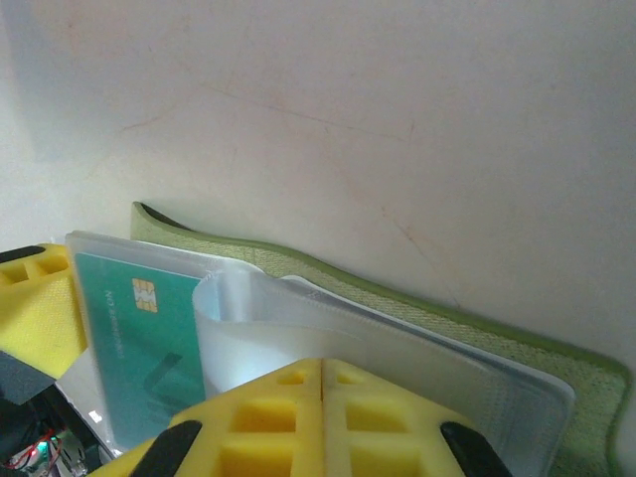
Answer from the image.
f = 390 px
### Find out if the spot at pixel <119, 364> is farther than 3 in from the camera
Yes.

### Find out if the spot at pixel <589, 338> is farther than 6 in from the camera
No.

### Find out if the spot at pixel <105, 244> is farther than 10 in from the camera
No.

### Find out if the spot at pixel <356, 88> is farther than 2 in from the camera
Yes.

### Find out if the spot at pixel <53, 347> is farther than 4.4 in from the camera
Yes.

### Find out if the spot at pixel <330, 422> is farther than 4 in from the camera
No.

